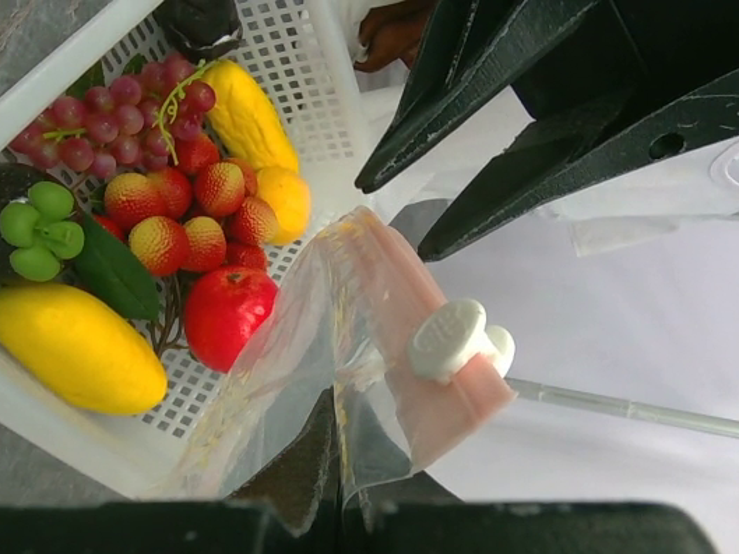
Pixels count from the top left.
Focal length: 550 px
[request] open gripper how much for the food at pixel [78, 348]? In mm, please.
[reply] 57
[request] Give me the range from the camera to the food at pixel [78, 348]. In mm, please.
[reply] 316
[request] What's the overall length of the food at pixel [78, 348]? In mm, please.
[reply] 111
